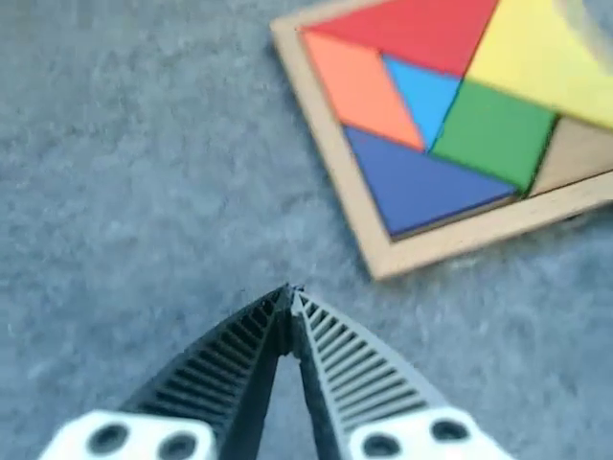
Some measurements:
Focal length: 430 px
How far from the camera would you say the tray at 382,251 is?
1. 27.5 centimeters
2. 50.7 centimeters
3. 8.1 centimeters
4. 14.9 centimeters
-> 4. 14.9 centimeters
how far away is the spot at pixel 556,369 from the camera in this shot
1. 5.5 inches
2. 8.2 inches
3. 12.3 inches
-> 1. 5.5 inches
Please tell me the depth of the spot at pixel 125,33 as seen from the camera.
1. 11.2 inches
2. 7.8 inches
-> 2. 7.8 inches
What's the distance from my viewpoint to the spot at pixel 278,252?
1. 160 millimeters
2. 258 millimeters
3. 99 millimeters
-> 1. 160 millimeters
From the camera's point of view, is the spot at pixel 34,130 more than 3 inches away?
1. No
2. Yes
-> 2. Yes
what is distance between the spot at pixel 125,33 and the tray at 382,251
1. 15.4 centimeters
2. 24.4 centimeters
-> 1. 15.4 centimeters
